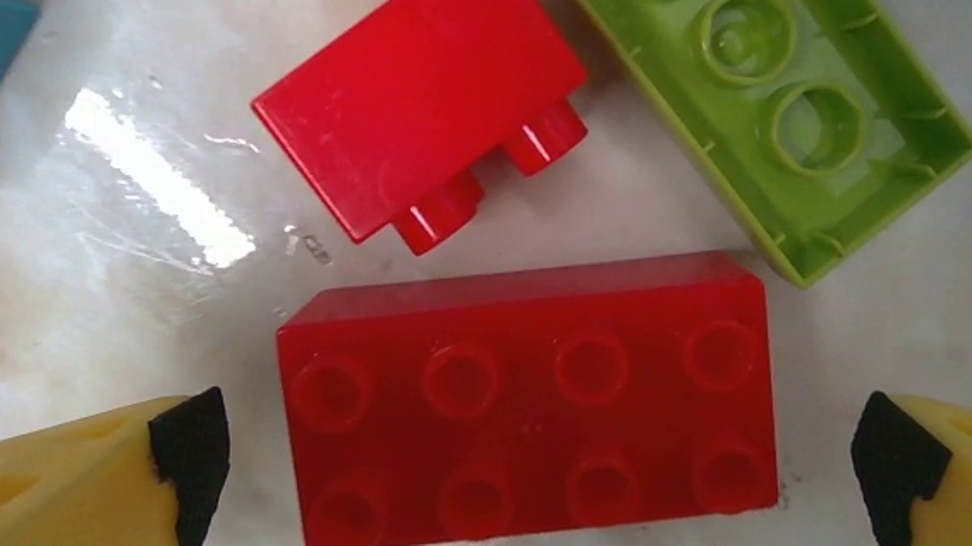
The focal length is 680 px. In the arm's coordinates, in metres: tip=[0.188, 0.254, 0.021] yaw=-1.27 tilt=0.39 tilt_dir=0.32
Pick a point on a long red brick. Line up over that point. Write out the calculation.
Long red brick: at (526, 400)
Spot straight below the gripper: (538, 430)
Gap right in the picture ~ -0.001 m
Gap up in the picture ~ 0.007 m
Picture right, in the arm's axes = (cos(yaw), sin(yaw)) = (cos(-1.27), sin(-1.27)) = (0.296, -0.955)
Picture up, in the arm's axes = (-sin(yaw), cos(yaw)) = (0.955, 0.296)
Move = gap right * picture right + gap up * picture up = -0.001 * (0.296, -0.955) + 0.007 * (0.955, 0.296) = (0.006, 0.003) m
Goal = tip + move = (0.188, 0.254) + (0.006, 0.003) = (0.194, 0.257) m
Distance to move = sqrt(0.006**2 + 0.003**2) = 0.007 m
Already lined up (within 0.02 m)? 0.007 < 0.02, so yes
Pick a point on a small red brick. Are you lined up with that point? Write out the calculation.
Small red brick: at (423, 91)
Spot straight below the gripper: (538, 430)
Gap right in the picture ~ -0.012 m
Gap up in the picture ~ 0.045 m
Picture right, in the arm's axes = (cos(yaw), sin(yaw)) = (cos(-1.27), sin(-1.27)) = (0.296, -0.955)
Picture up, in the arm's axes = (-sin(yaw), cos(yaw)) = (0.955, 0.296)
Move = gap right * picture right + gap up * picture up = -0.012 * (0.296, -0.955) + 0.045 * (0.955, 0.296) = (0.039, 0.025) m
Goal = tip + move = (0.188, 0.254) + (0.039, 0.025) = (0.227, 0.279) m
Distance to move = sqrt(0.039**2 + 0.025**2) = 0.046 m
Lined up (within 0.02 m)? 0.046 >= 0.02, so no
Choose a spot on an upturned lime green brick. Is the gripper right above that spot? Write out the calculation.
Upturned lime green brick: at (749, 40)
Spot straight below the gripper: (538, 430)
Gap right in the picture ~ 0.030 m
Gap up in the picture ~ 0.053 m
Picture right, in the arm's axes = (cos(yaw), sin(yaw)) = (cos(-1.27), sin(-1.27)) = (0.296, -0.955)
Picture up, in the arm's axes = (-sin(yaw), cos(yaw)) = (0.955, 0.296)
Move = gap right * picture right + gap up * picture up = 0.030 * (0.296, -0.955) + 0.053 * (0.955, 0.296) = (0.059, -0.013) m
Goal = tip + move = (0.188, 0.254) + (0.059, -0.013) = (0.247, 0.241) m
Distance to move = sqrt(0.059**2 + (-0.013)**2) = 0.060 m
Lined up (within 0.02 m)? 0.060 >= 0.02, so no
